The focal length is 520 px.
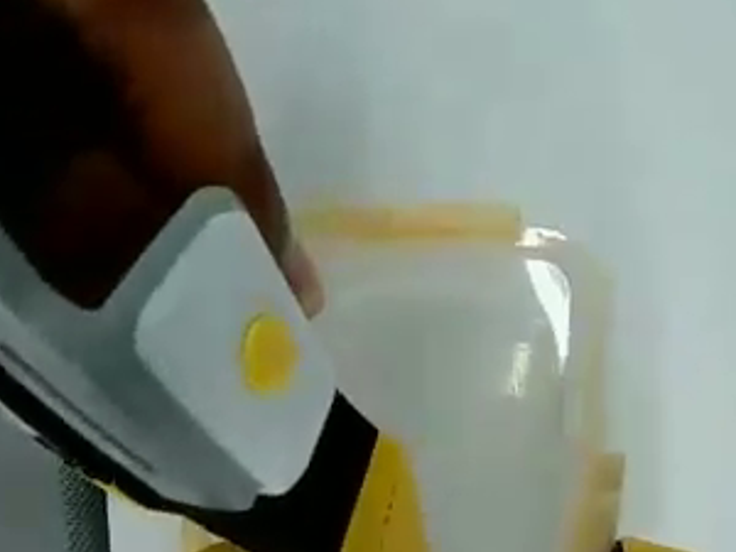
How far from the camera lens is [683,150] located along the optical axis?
7.35 inches

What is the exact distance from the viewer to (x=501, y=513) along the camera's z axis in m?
0.174

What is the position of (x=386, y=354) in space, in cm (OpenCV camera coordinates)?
(0.7, 3.1, 20.5)

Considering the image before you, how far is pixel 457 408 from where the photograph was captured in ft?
0.624

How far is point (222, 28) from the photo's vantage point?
29.9 centimetres

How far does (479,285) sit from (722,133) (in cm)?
13.1

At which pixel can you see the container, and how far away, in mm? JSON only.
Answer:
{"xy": [462, 472], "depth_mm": 183}

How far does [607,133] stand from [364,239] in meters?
0.115

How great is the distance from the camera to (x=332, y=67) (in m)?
0.257

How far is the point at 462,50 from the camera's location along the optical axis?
23.4 centimetres

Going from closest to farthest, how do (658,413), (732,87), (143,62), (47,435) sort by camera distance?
(143,62)
(47,435)
(658,413)
(732,87)

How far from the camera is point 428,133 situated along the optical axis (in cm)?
22.6

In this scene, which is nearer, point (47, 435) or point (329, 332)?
point (47, 435)

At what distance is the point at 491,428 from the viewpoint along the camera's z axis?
0.184 meters

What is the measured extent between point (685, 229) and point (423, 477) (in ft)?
0.474

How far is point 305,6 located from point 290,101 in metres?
0.074

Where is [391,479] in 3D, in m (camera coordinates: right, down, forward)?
(0.003, 0.033, 0.080)

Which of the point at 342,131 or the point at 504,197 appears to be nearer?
the point at 504,197
